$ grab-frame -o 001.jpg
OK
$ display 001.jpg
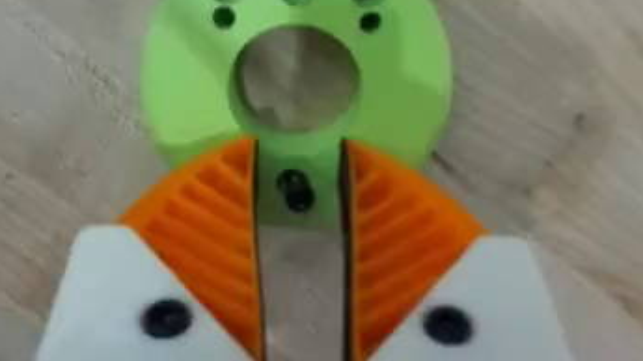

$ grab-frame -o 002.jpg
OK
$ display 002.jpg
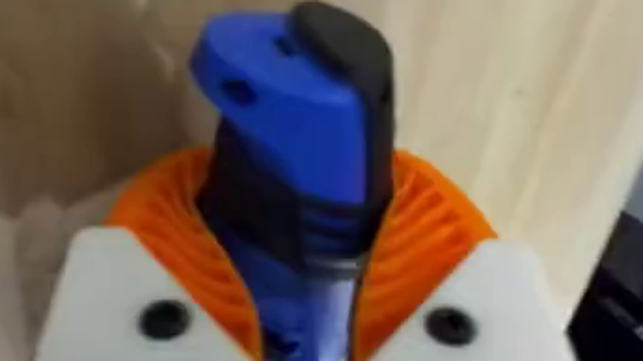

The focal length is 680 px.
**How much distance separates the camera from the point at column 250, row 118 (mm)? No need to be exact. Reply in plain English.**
The camera is 154mm from the point at column 250, row 118.

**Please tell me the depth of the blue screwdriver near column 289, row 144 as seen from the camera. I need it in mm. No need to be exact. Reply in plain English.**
Maybe 154mm.

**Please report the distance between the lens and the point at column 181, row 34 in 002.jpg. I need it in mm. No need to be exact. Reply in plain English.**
It's roughly 176mm from the lens.

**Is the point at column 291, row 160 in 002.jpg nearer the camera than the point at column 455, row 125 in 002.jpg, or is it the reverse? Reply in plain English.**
Should be the point at column 291, row 160 in 002.jpg.

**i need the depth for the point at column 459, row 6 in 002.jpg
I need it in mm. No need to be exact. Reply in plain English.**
The point at column 459, row 6 in 002.jpg sits about 228mm away.

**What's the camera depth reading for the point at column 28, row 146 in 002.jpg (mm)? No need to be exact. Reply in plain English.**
That's 170mm.

